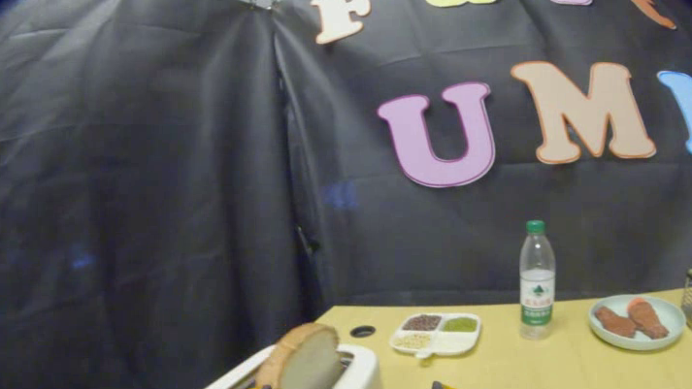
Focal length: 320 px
Point (502, 251) is how far from point (159, 333)?
A) 62 centimeters
B) 44 centimeters
C) 88 centimeters
-> C)
Point (407, 359) is how far from point (443, 130)?
A) 37 centimeters
B) 67 centimeters
C) 20 centimeters
D) 11 centimeters
-> B)
Point (393, 202) is how far from point (457, 355)?
A) 26 centimeters
B) 54 centimeters
-> B)
